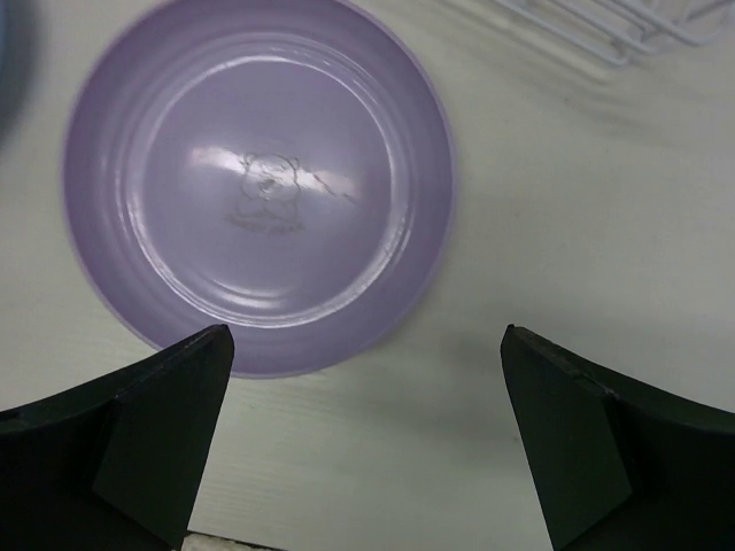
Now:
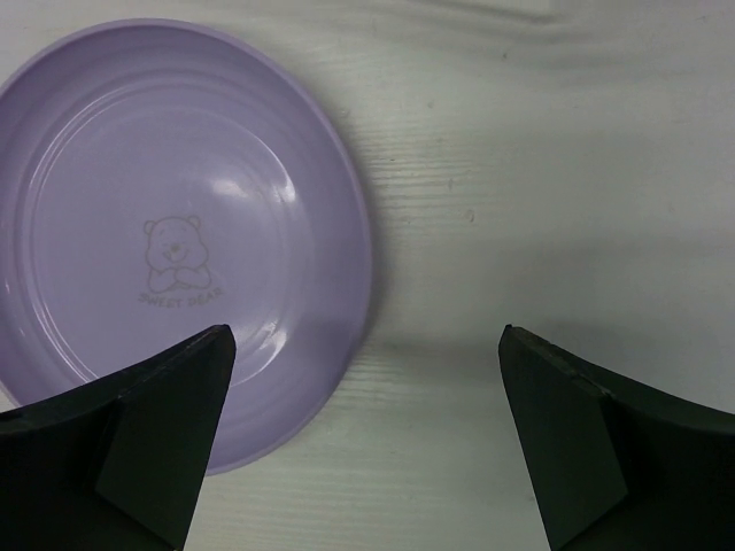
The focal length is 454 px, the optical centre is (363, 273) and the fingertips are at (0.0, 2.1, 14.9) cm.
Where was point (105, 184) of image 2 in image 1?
[218, 110]
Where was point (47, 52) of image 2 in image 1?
out of view
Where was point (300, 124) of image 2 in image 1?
[410, 108]
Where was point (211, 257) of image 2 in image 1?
[302, 197]
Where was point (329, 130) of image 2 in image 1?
[440, 112]
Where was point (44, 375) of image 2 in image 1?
[114, 262]
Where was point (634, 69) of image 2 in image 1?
[652, 135]
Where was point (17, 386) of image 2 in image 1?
[93, 268]
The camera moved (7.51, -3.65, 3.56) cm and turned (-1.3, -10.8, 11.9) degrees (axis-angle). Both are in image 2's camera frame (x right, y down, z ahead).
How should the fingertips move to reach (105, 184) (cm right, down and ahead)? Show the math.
Same point in image 1: (218, 110)
Lens distortion: small
Corrected for the turn = (218, 110) rotated by (1.3, 10.8, -11.9) degrees = (277, 130)
Disparity in x = 277 - 105 = 172 px
Pixels from centre = 277 - 363 = -86 px
Depth = (focal length · move right - pixels from centre · move ahead) / disparity = (454 · 7.51 - (-86) · 3.56) / 172 = (3409.54 - (-306.16)) / 172 = 3715.7 / 172 = 21.6 cm
Right of the camera = (x - centre x) · depth / focal length = (105 - 363) · 21.6 / 454 = -12.3 cm
Down from the camera = (y - centre y) · depth / focal length = (184 - 273) · 21.6 / 454 = -4.2 cm
Offset = (right, down, depth) - fingertips = (-12.3, -4.2, 21.6) - (0.0, 2.1, 14.9) = (-12.3, -6.3, 6.7) cm
Between the fingers? no
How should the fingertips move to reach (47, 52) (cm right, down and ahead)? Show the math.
Same point in image 1: out of view, so can't triangulate
Depth ≈ 19.4 cm
Right of the camera ≈ -13.7 cm
Down from the camera ≈ -9.6 cm
Offset = (right, down, depth) - fingertips = (-13.7, -9.6, 19.4) - (0.0, 2.1, 14.9) = (-13.7, -11.7, 4.5) cm
Between the fingers? no
